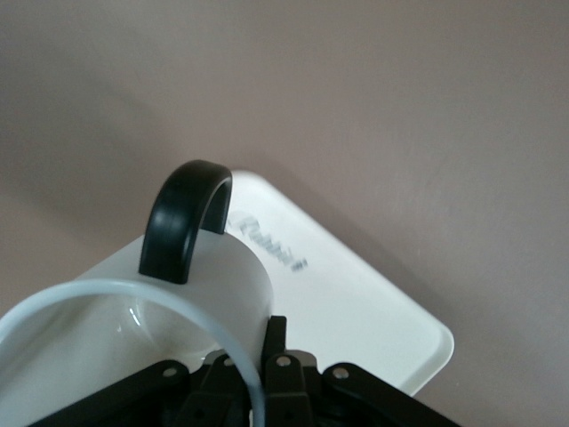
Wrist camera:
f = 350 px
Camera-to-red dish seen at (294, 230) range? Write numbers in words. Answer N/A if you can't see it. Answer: N/A
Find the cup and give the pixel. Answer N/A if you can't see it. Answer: (134, 338)
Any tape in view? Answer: no
